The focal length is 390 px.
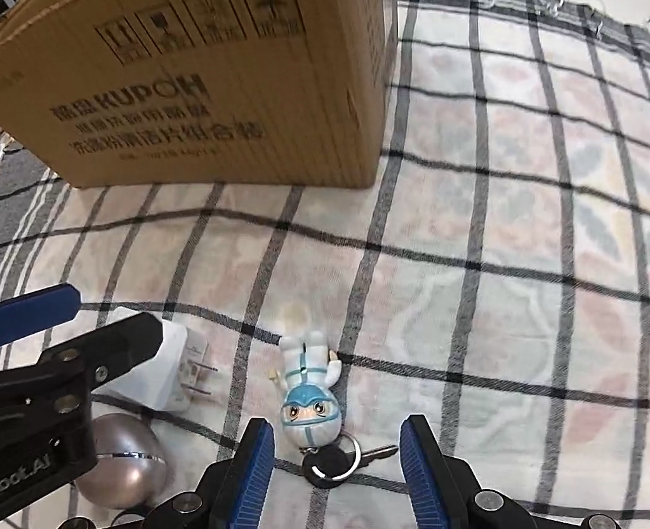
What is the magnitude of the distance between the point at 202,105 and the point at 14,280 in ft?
0.767

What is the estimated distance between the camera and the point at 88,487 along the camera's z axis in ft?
0.491

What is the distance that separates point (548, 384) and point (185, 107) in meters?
0.212

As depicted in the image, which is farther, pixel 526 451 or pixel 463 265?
pixel 463 265

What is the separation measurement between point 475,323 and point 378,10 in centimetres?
15.7

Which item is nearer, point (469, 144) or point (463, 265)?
point (463, 265)

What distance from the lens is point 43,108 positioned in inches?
6.33

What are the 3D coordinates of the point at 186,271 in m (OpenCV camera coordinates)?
(-0.079, 0.002, 0.215)

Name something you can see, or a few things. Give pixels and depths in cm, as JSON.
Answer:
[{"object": "figurine keychain", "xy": [308, 398], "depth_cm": 15.2}]

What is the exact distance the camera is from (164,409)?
0.545 feet

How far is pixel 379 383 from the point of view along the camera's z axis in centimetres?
17.3

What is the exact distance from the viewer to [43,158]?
0.712 feet

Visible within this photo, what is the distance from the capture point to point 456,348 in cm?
17.2

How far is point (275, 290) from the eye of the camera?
0.200m

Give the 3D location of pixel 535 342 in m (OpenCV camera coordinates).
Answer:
(0.101, 0.034, 0.166)

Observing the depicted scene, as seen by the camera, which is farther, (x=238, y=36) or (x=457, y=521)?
(x=238, y=36)

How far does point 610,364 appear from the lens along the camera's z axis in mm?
154

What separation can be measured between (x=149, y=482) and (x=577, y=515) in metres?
0.210
